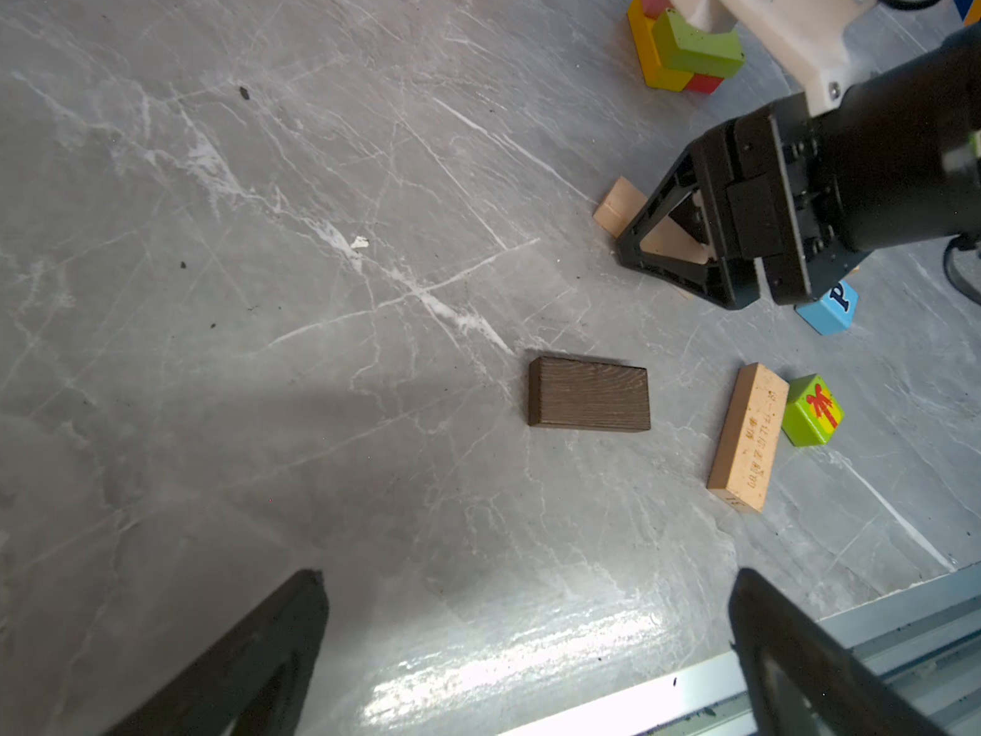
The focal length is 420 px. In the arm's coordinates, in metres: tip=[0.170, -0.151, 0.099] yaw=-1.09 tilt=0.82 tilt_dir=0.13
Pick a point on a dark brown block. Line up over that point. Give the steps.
Dark brown block: pixel (587, 394)
Going straight down, the gripper lands at: (448, 546)
Gap right in the image ≈ 0.060 m
Gap up in the image ≈ 0.061 m
Image right, in the arm's axes = (cos(yaw), sin(yaw)) = (cos(-1.09), sin(-1.09)) = (0.462, -0.887)
Image up, in the arm's axes = (-sin(yaw), cos(yaw)) = (0.887, 0.462)
Move = gap right * image right + gap up * image up = 0.060 * (0.462, -0.887) + 0.061 * (0.887, 0.462) = (0.082, -0.025) m
Target = tip + move = (0.170, -0.151) + (0.082, -0.025) = (0.252, -0.176) m
Length of the move = sqrt(0.082^2 + (-0.025)^2) = 0.086 m
Lined up before moving (within 0.02 m)? 0.086 >= 0.02, so no
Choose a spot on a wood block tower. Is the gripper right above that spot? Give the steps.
Wood block tower: pixel (682, 50)
Going straight down, the gripper lands at: (448, 546)
Gap right in the image ≈ 0.130 m
Gap up in the image ≈ 0.273 m
Image right, in the arm's axes = (cos(yaw), sin(yaw)) = (cos(-1.09), sin(-1.09)) = (0.462, -0.887)
Image up, in the arm's axes = (-sin(yaw), cos(yaw)) = (0.887, 0.462)
Move = gap right * image right + gap up * image up = 0.130 * (0.462, -0.887) + 0.273 * (0.887, 0.462) = (0.302, 0.011) m
Target = tip + move = (0.170, -0.151) + (0.302, 0.011) = (0.472, -0.140) m
Length of the move = sqrt(0.302^2 + 0.011^2) = 0.302 m
Lined up (within 0.02 m)? 0.302 >= 0.02, so no
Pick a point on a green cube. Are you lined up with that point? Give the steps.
Green cube: pixel (812, 411)
Going straight down, the gripper lands at: (448, 546)
Gap right in the image ≈ 0.202 m
Gap up in the image ≈ 0.060 m
Image right, in the arm's axes = (cos(yaw), sin(yaw)) = (cos(-1.09), sin(-1.09)) = (0.462, -0.887)
Image up, in the arm's axes = (-sin(yaw), cos(yaw)) = (0.887, 0.462)
Move = gap right * image right + gap up * image up = 0.202 * (0.462, -0.887) + 0.060 * (0.887, 0.462) = (0.147, -0.151) m
Target = tip + move = (0.170, -0.151) + (0.147, -0.151) = (0.317, -0.302) m
Length of the move = sqrt(0.147^2 + (-0.151)^2) = 0.211 m
Lined up (within 0.02 m)? 0.211 >= 0.02, so no
